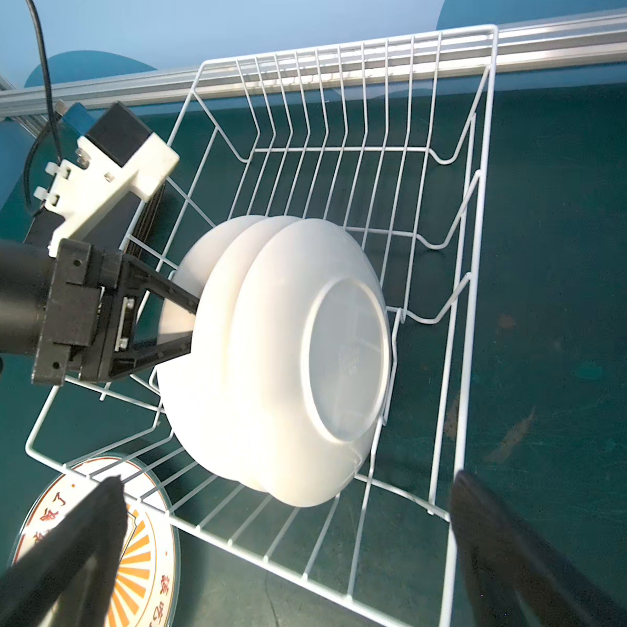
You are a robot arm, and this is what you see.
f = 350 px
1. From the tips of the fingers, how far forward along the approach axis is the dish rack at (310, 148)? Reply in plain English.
The approach depth from the fingertips to the dish rack is about 437 mm.
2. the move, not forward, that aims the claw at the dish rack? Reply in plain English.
The lateral and vertical move bringing the gripper in line with the dish rack is 47 mm to the right and 33 mm up.
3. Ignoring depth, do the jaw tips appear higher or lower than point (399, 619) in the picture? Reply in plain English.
The jaw tips are higher in the picture.
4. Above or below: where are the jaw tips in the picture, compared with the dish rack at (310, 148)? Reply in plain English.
In the picture, the jaw tips are below the dish rack at (310, 148).
